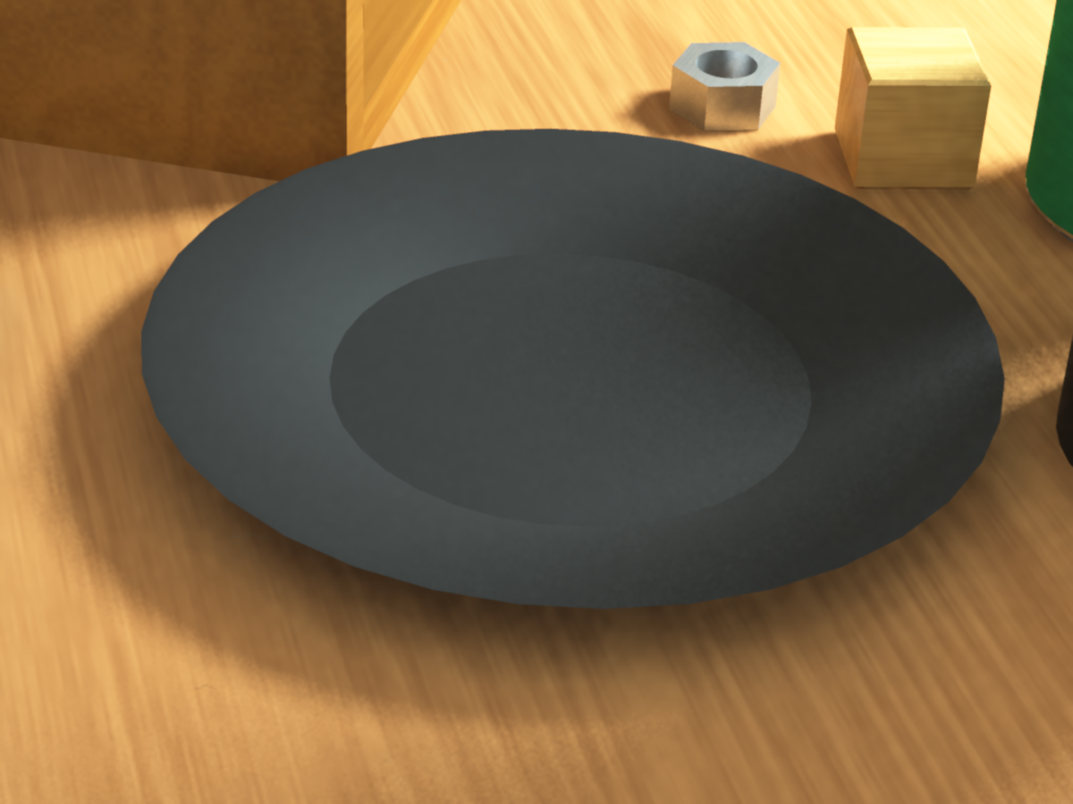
> In this photo, does the plate at pixel (572, 368) lie less than 23 centimeters from the point the shot was taken from?
no
> ok so the nut at pixel (724, 86) and the surface at (511, 472), which one is further away from the camera in this shot
nut at pixel (724, 86)
> What's the z-distance of the block at pixel (911, 107) from the camera, in centimeters? Digits only.
62.3
